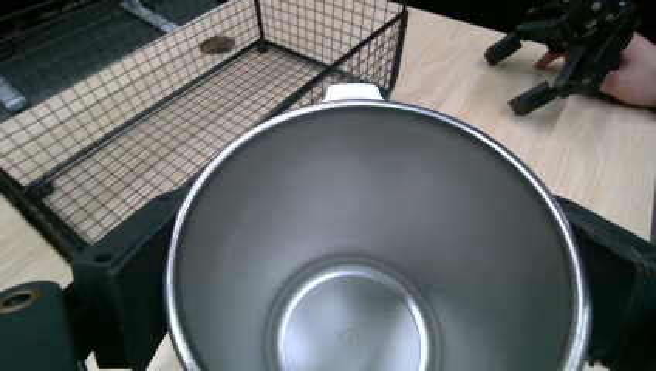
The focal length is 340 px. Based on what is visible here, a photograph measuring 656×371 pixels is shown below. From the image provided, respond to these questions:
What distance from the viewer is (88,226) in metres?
0.282

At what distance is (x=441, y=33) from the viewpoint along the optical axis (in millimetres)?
486

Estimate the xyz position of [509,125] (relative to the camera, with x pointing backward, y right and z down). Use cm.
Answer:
(-36.3, 20.0, -6.4)

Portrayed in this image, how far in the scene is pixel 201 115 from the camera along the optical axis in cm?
37.2

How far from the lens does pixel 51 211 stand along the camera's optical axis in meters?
0.292

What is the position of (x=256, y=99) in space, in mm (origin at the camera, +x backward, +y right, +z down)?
(-389, -82, -99)

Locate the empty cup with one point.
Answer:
[372,255]

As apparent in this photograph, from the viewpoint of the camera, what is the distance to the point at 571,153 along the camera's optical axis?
336 mm

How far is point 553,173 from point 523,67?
0.182 meters

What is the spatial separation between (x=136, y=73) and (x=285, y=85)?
19.8cm

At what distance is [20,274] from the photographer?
25.8 centimetres

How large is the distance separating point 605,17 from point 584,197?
0.169 metres

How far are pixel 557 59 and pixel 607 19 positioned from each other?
0.138 meters

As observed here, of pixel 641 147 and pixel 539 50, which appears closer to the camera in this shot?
pixel 641 147

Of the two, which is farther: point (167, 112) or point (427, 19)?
point (427, 19)

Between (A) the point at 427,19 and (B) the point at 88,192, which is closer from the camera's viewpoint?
(B) the point at 88,192

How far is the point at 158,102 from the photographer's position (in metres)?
0.383

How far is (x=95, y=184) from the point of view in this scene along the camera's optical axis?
31.2 cm
